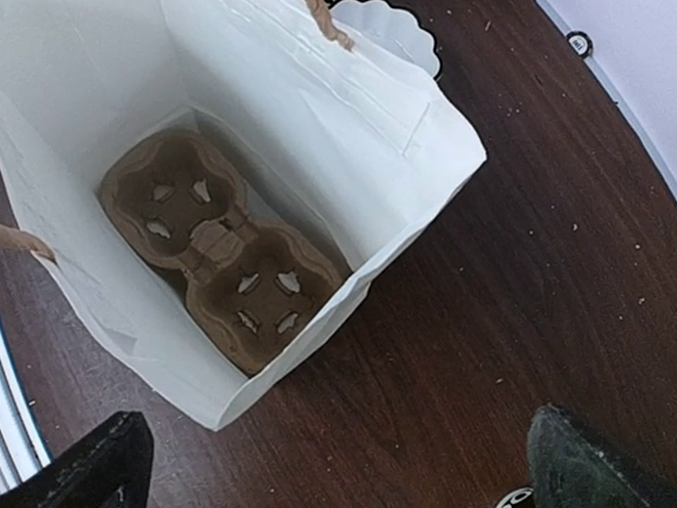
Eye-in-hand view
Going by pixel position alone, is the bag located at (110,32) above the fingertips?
yes
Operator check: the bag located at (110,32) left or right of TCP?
left
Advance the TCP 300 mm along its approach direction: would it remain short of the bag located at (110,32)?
no
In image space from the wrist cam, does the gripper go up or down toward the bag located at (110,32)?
up
